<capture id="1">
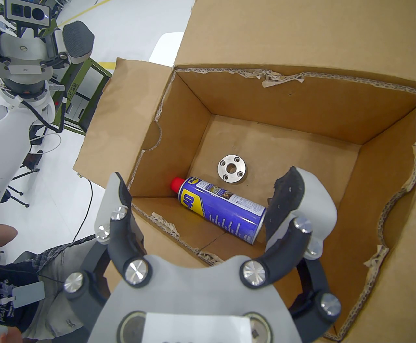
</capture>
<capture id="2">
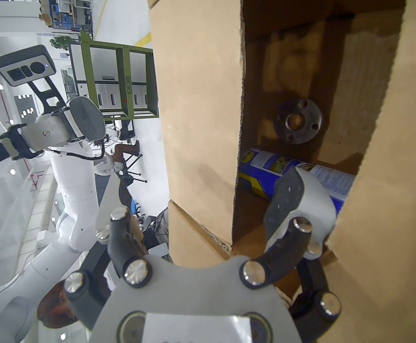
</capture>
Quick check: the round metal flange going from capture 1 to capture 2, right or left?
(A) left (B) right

B

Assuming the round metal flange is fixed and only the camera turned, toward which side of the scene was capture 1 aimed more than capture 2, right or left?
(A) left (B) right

B

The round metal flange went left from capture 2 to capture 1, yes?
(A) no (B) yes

B

